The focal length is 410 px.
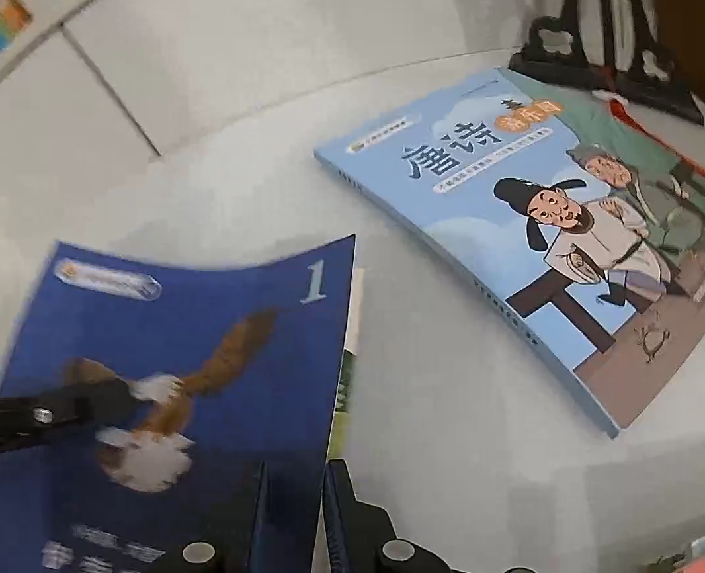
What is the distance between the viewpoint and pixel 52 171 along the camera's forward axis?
0.32 m

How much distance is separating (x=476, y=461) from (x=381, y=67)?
1.039ft

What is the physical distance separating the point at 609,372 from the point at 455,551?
77 millimetres

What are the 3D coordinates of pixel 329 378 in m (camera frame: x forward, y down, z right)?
(0.134, 0.031, -0.007)

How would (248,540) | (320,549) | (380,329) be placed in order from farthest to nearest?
1. (380,329)
2. (320,549)
3. (248,540)

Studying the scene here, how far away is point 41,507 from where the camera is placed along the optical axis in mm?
112

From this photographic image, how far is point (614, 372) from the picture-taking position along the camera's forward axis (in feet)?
0.38

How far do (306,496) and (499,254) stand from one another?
0.379ft

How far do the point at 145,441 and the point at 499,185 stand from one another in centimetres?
19.2

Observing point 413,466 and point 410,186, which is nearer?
point 413,466

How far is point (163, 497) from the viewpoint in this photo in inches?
4.74

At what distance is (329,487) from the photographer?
0.318 feet

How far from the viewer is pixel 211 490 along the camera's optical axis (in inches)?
4.68

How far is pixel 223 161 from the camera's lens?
29.5cm

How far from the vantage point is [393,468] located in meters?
0.12

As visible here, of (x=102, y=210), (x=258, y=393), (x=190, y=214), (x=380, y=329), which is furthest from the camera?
(x=102, y=210)

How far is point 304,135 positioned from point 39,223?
31.6 cm

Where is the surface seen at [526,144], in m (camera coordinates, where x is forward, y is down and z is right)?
(0.200, -0.080, 0.095)

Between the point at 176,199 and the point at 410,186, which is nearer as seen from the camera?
the point at 410,186

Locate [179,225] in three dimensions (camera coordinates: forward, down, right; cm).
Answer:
(25.5, -4.4, -11.3)

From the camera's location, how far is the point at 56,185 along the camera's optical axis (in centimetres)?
33.0

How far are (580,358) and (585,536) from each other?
58mm

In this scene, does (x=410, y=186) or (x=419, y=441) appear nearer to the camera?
(x=419, y=441)
